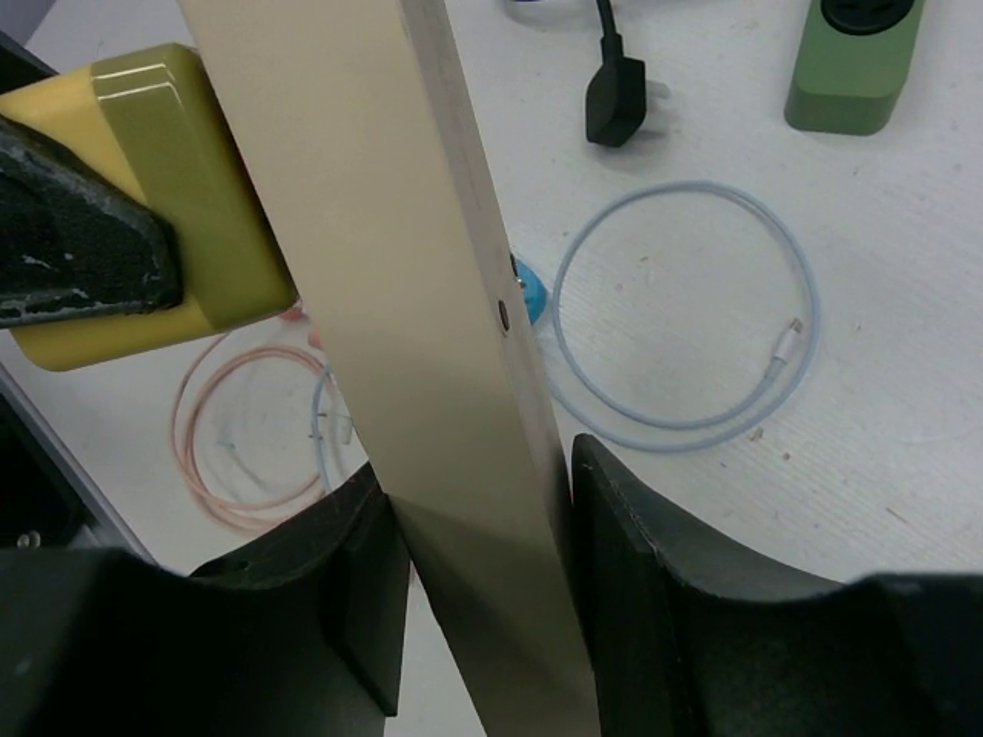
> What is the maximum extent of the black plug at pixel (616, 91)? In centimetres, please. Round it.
Approximately 6 centimetres.
